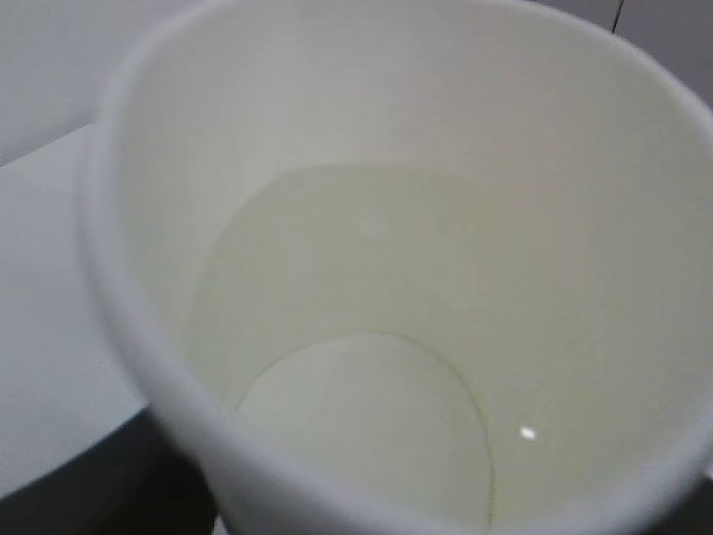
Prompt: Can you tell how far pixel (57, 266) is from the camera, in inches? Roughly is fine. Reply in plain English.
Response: Measured from the camera, pixel (57, 266) is 14 inches away.

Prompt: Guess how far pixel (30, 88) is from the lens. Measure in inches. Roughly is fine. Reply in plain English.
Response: From the lens, pixel (30, 88) is about 17 inches away.

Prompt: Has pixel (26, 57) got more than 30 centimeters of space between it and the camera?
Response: Yes

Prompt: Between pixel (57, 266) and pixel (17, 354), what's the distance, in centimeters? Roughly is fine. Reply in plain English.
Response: The distance from pixel (57, 266) to pixel (17, 354) is 7 centimeters.

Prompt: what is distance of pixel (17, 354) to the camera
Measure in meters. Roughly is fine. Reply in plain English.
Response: Pixel (17, 354) sits 0.29 meters from the camera.

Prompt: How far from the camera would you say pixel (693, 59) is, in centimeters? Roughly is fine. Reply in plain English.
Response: Looking through the camera, pixel (693, 59) is about 66 centimeters away.

